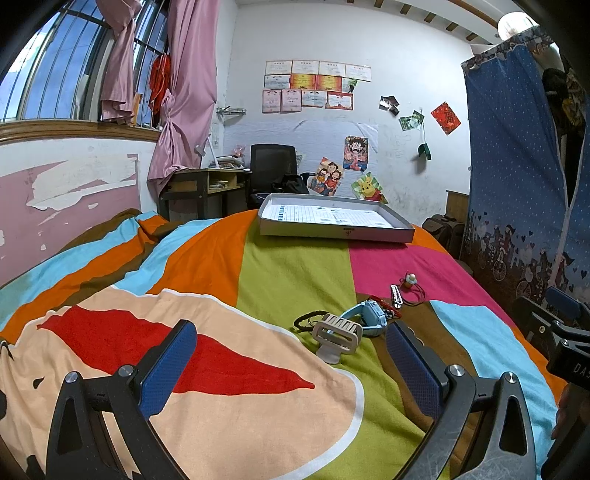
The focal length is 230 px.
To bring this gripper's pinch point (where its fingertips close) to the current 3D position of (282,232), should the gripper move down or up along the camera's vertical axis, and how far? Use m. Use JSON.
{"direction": "up", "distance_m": 0.084}

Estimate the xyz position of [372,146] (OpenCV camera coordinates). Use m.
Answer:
(0.839, -1.139, 2.037)

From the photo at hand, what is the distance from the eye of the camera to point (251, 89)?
194.1 centimetres

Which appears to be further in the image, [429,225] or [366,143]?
[366,143]

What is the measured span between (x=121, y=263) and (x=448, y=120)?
3.08 metres

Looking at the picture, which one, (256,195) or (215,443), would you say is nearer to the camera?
(215,443)

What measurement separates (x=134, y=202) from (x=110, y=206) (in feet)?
0.66

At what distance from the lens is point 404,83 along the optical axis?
1707 mm

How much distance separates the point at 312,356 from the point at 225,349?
0.11m

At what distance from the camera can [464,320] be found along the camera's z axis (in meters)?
0.30

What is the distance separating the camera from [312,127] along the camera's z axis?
2046 mm

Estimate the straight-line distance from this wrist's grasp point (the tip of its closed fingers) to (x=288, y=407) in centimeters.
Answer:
12.5

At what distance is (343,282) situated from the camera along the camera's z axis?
1.340ft

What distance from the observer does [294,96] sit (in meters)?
1.94

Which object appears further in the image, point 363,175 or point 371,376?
point 363,175

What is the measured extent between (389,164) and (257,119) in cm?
146.6

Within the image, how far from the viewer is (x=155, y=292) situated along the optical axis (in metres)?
0.36

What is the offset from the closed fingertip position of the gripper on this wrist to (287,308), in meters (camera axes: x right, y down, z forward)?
(-0.005, 0.047, 0.225)

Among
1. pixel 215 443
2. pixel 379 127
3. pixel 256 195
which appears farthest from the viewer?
pixel 379 127

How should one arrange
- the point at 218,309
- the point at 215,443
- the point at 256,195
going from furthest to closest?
1. the point at 256,195
2. the point at 218,309
3. the point at 215,443

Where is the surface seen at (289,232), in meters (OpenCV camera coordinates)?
(-0.004, -0.050, 0.451)

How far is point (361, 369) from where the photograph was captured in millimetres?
246

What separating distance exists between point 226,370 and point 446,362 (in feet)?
0.93

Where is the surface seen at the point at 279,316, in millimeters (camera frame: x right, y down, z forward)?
(-18, 89, 338)

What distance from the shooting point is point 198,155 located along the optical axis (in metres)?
1.61

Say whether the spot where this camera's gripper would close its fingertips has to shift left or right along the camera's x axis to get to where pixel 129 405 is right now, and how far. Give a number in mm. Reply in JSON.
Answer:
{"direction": "left", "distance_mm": 50}

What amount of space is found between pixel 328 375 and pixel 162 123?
167.3 cm
